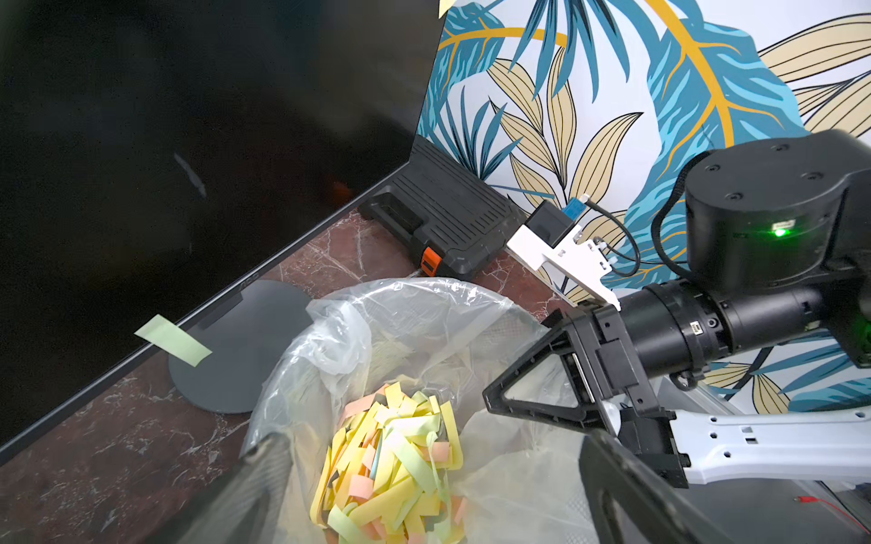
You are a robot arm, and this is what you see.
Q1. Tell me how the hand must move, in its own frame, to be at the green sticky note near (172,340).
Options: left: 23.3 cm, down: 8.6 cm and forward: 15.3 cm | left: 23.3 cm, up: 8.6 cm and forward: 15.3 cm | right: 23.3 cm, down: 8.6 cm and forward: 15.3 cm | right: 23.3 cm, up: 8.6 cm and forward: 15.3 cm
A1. left: 23.3 cm, down: 8.6 cm and forward: 15.3 cm

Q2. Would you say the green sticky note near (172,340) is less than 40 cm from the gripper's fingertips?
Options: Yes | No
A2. Yes

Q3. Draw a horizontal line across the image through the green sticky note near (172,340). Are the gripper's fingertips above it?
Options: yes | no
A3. no

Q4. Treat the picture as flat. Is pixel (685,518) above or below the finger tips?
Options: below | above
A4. below

